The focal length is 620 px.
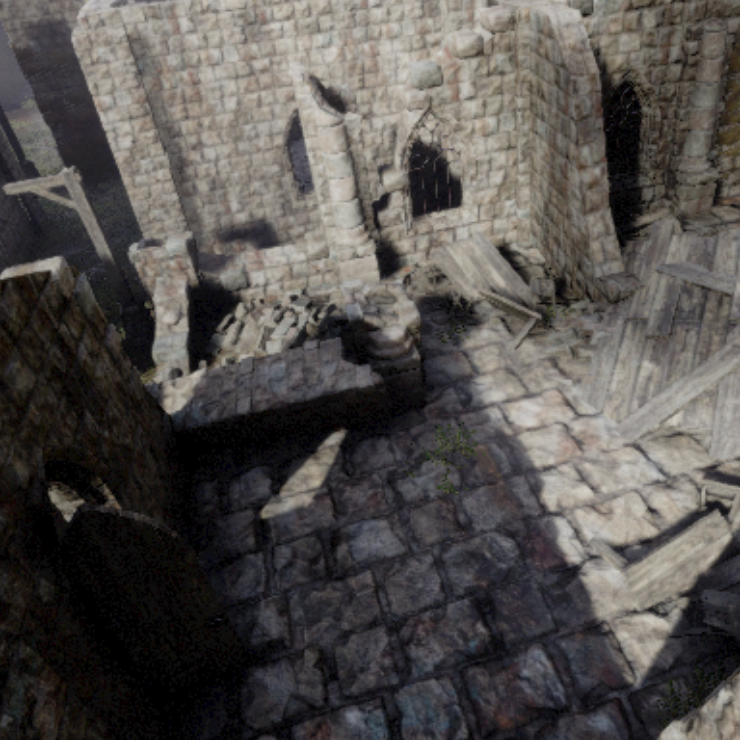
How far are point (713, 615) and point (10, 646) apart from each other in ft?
25.7

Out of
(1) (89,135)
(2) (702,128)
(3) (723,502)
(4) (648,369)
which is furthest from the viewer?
(1) (89,135)

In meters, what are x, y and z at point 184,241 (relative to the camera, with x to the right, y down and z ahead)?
(-4.44, -3.18, 15.39)

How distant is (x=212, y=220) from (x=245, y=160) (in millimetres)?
2128

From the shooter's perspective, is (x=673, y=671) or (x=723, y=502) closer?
(x=673, y=671)

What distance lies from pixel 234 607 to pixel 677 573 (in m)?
6.59

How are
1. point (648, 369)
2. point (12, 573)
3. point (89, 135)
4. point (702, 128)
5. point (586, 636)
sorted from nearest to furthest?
point (12, 573) → point (586, 636) → point (648, 369) → point (702, 128) → point (89, 135)

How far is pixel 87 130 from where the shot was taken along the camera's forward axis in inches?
1165

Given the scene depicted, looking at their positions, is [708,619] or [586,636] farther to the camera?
[586,636]

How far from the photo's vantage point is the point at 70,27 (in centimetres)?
2707

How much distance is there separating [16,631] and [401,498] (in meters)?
6.24

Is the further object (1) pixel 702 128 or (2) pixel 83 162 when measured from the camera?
(2) pixel 83 162

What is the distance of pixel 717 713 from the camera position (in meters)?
4.91

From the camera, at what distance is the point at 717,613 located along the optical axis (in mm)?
7845

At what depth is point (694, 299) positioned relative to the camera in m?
12.1

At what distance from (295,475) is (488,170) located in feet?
31.2

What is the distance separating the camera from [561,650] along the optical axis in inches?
328

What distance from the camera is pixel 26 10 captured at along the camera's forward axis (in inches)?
1041

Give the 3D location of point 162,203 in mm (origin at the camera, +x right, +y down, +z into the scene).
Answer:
(-5890, -4889, 18277)

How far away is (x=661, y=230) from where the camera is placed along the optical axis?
13734mm

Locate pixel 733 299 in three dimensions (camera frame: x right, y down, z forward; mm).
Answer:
(7243, -1416, 11544)

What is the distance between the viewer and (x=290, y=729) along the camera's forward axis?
27.1 feet

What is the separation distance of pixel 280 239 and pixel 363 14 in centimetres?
704
